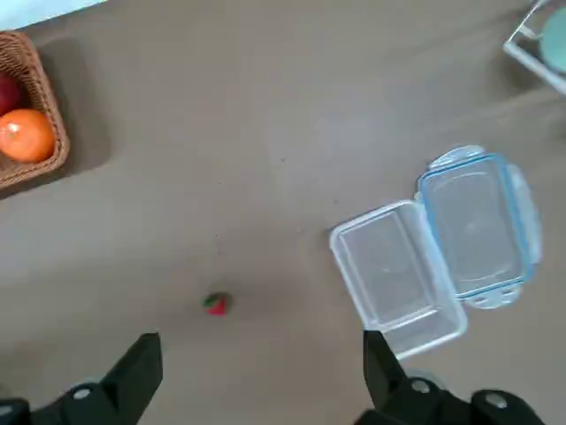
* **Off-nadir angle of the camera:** 6°
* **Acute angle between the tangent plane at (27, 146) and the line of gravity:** 66°
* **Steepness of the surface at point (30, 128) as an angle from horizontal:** 22°
